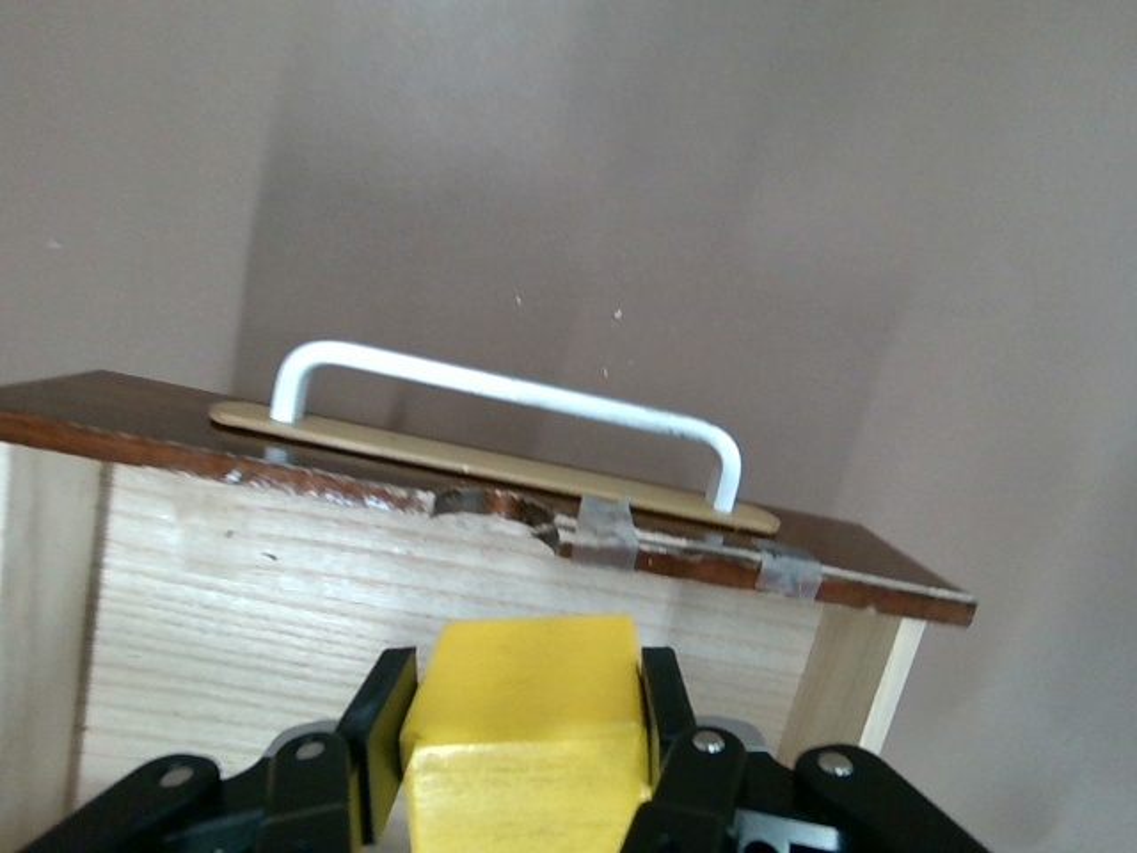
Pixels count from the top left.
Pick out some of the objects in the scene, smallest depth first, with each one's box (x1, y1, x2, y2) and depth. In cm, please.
1. white handle: [270, 341, 741, 514], 23.1 cm
2. wooden box: [0, 373, 975, 851], 27.1 cm

